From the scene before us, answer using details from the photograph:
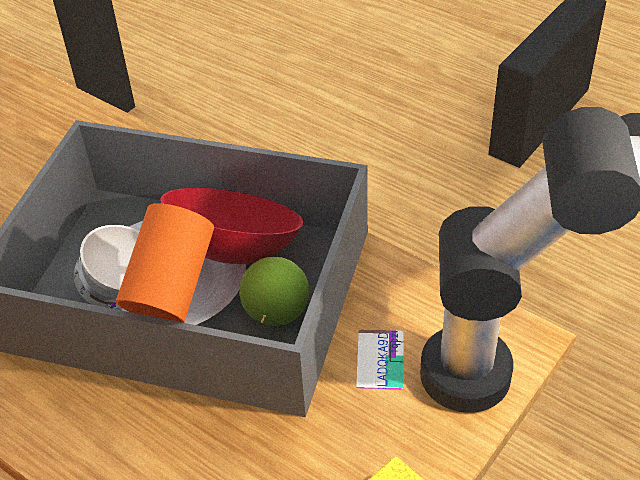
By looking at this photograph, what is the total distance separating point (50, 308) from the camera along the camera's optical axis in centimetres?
105.9

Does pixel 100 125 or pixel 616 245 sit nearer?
pixel 100 125

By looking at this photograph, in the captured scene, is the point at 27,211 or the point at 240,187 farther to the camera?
the point at 240,187

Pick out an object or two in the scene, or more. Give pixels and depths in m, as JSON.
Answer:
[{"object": "mug", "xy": [165, 262], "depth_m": 0.997}, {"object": "bowl", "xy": [241, 219], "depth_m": 1.258}]

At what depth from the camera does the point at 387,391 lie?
1097 millimetres

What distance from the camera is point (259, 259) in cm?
115.5

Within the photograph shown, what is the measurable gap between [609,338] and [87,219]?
119.1 cm

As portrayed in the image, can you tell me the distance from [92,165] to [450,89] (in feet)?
4.938

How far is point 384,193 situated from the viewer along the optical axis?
2348mm

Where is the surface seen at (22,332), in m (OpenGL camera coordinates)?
(-0.347, -0.108, -1.112)

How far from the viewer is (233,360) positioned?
1.034 metres

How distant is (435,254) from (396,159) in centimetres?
34.2

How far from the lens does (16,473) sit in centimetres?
104.4

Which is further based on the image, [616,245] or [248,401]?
[616,245]

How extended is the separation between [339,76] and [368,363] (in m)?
1.675

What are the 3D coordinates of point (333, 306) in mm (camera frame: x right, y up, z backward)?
(16, -79, -1127)

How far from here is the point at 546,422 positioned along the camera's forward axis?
1877mm

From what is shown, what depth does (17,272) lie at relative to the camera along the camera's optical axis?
3.859 ft
